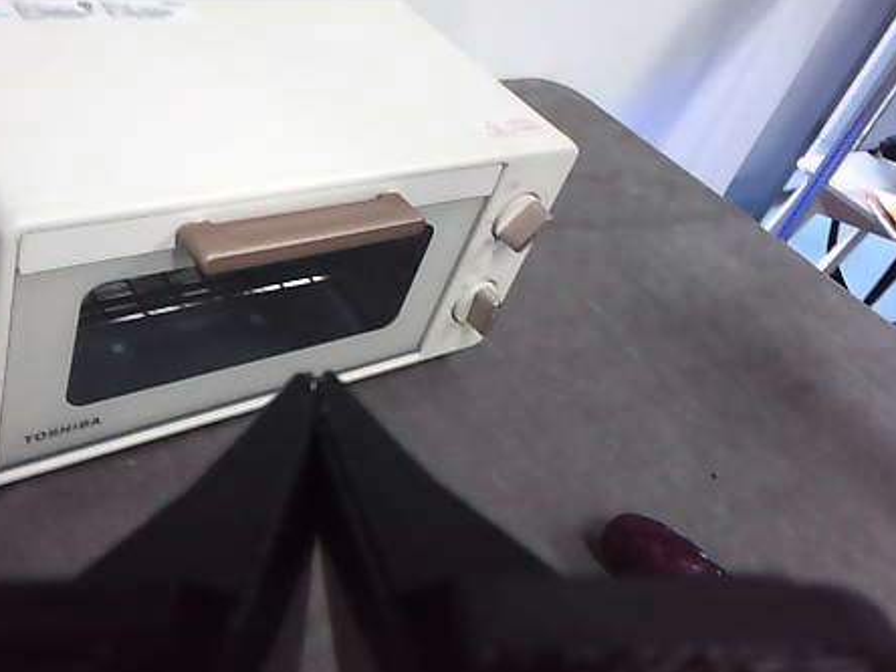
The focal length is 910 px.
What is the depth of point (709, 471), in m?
0.673
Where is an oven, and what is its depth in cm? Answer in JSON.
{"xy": [216, 218], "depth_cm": 43.9}
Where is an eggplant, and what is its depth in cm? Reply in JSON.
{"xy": [660, 545], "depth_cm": 55.1}
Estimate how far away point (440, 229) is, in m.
0.558
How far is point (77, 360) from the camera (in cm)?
45.6
